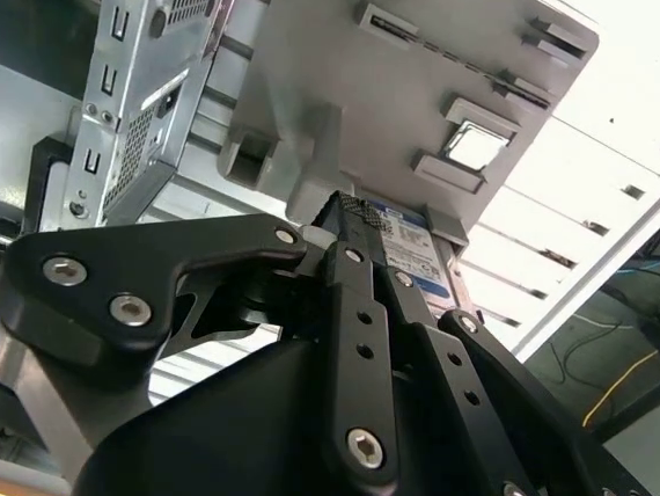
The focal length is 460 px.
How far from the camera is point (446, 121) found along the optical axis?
34.6cm

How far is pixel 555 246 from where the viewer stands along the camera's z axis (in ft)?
1.35

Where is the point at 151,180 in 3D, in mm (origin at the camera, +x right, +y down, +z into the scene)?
(-132, -50, 336)

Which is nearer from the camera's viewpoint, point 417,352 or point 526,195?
point 417,352

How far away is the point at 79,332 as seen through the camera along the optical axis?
0.06 m

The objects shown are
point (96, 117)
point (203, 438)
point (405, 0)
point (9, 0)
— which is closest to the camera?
point (203, 438)

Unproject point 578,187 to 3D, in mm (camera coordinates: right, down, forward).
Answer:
(206, -50, 383)

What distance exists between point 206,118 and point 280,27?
9.1cm

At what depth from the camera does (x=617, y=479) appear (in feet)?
0.28

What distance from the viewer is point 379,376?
79mm

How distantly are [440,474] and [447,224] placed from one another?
31.2 cm

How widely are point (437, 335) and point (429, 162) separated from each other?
0.27m

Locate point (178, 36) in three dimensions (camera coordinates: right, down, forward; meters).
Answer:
(-0.072, -0.101, 0.215)

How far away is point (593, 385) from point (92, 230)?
1.95 metres

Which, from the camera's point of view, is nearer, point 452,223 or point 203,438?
point 203,438

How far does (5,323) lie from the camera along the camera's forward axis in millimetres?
67

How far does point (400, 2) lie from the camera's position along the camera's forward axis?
30.6 centimetres

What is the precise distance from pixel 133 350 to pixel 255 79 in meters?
0.30

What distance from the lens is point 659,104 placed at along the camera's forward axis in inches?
13.64

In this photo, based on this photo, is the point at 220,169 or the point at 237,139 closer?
the point at 237,139

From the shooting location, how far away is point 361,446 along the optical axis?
0.215 feet

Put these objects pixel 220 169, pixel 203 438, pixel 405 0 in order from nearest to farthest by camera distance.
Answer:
1. pixel 203 438
2. pixel 405 0
3. pixel 220 169

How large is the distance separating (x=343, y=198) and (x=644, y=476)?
6.639ft
